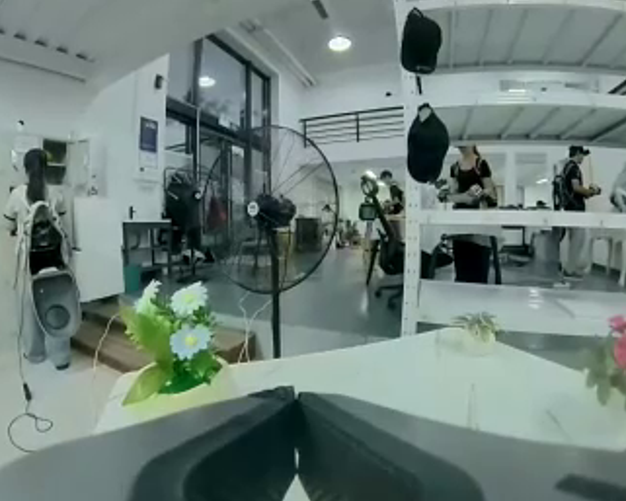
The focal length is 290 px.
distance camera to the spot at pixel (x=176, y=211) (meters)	3.747
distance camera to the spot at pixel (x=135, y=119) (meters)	3.209
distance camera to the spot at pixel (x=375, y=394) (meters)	0.378
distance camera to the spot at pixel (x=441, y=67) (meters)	1.442
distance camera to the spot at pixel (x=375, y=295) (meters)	2.662
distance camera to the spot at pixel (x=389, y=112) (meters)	6.479
